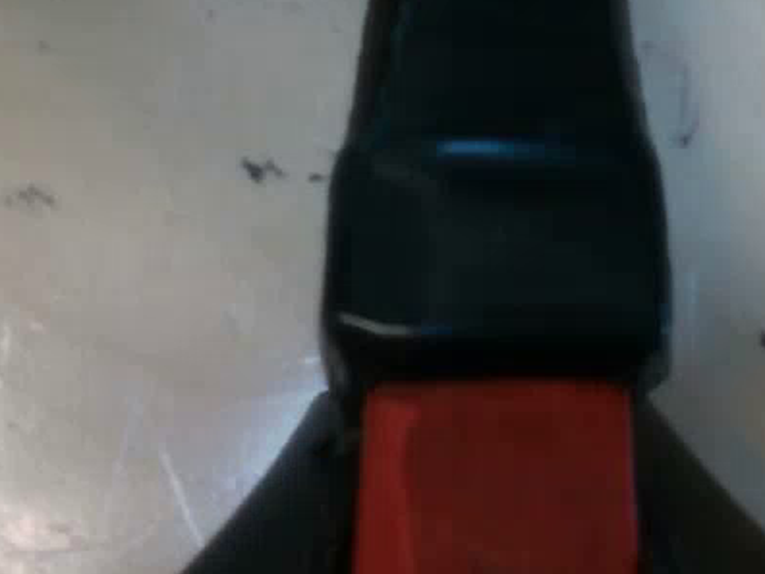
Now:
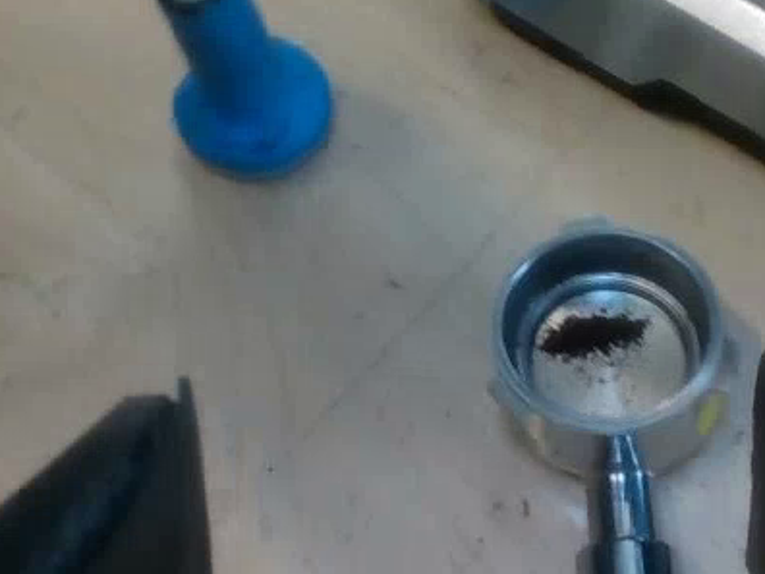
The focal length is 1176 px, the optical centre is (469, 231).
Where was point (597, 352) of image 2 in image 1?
out of view
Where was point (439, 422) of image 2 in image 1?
out of view
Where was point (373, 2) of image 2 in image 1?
out of view
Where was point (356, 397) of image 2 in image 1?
out of view
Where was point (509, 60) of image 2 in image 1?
out of view
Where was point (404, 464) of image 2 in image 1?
out of view
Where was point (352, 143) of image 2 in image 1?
out of view
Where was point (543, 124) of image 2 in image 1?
out of view
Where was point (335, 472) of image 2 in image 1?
out of view
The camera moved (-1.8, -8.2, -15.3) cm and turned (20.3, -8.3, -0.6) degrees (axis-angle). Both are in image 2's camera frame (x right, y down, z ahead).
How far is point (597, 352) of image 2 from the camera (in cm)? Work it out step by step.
Match in image 1: out of view, so can't triangulate
Depth ≈ 31.4 cm
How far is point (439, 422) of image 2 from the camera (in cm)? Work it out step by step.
Match in image 1: out of view, so can't triangulate
Depth ≈ 32.9 cm
